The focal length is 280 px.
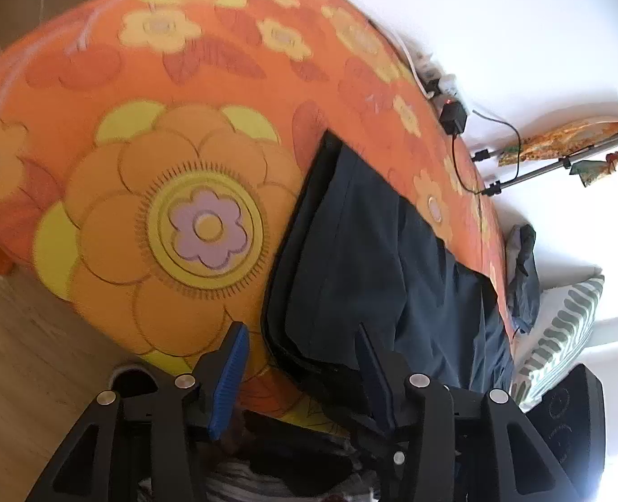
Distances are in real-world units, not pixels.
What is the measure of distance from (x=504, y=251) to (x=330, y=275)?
28.03 inches

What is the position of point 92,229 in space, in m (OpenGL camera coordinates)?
(-0.089, 0.009, -0.089)

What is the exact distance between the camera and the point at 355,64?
268mm

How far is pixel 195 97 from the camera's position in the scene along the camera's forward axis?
13.3cm

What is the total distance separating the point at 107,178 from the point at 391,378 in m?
0.137

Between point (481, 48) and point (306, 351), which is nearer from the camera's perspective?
point (306, 351)

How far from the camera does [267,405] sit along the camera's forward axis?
0.394 ft

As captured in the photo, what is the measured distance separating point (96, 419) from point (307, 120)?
20.6 cm

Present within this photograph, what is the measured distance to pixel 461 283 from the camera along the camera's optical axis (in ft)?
0.926

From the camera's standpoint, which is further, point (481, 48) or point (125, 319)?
point (481, 48)

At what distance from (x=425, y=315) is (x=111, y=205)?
225 mm

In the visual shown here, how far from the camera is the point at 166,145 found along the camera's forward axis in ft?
0.387

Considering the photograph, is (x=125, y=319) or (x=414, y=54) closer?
(x=125, y=319)

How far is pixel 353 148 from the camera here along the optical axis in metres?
0.213

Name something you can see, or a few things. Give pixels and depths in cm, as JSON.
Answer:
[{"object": "orange flowered bed", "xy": [164, 147], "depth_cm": 11.7}]

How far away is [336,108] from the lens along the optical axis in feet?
0.703

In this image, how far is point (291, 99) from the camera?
18.2 centimetres

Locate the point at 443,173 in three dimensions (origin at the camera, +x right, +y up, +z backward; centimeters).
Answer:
(18.9, 10.8, -34.8)
